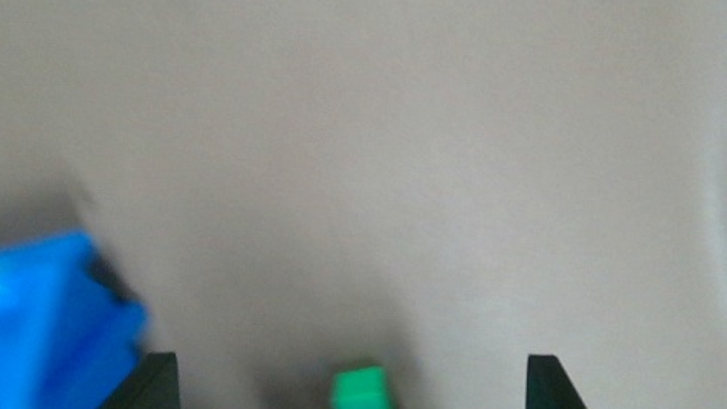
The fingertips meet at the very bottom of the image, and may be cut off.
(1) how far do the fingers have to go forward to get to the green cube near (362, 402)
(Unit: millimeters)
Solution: 236 mm forward.
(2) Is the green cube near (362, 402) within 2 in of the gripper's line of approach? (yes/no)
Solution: no
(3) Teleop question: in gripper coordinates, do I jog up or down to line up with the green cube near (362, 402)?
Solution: Down.
